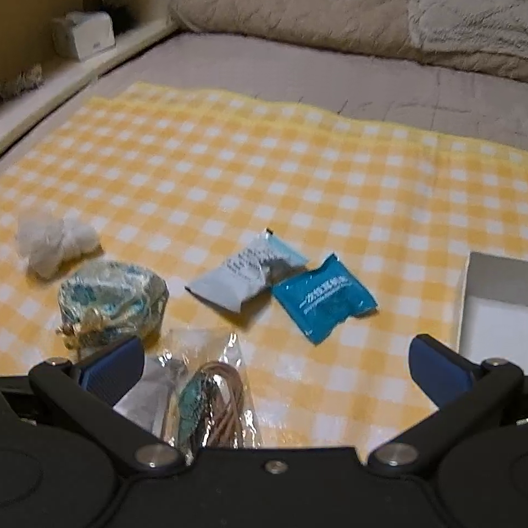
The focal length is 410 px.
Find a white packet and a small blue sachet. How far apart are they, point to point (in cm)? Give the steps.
White packet: at (266, 260), depth ≈ 34.4 cm
Small blue sachet: at (324, 297), depth ≈ 32.4 cm
Difference across the image ≈ 5.5 cm
Depth difference = 34.4 − 32.4 = 2.0 cm
Total distance = √(difference across the image² + depth difference²) = √(5.5² + 2.0²) = 5.9 cm
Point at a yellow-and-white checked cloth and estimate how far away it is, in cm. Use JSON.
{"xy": [177, 178], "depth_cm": 46.1}
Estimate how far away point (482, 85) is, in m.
0.639
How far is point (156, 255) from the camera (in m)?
0.378
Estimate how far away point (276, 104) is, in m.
0.572
